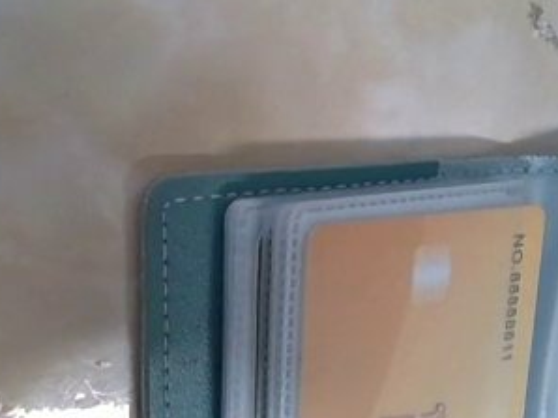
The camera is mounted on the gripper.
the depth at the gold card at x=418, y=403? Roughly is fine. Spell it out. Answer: one hundred thirty-two millimetres
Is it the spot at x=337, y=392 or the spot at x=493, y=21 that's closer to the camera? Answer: the spot at x=337, y=392
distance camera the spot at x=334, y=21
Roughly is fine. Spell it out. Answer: one hundred twenty-six millimetres
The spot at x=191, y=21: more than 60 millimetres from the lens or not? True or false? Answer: true
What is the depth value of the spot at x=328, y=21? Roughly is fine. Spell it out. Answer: one hundred twenty-five millimetres
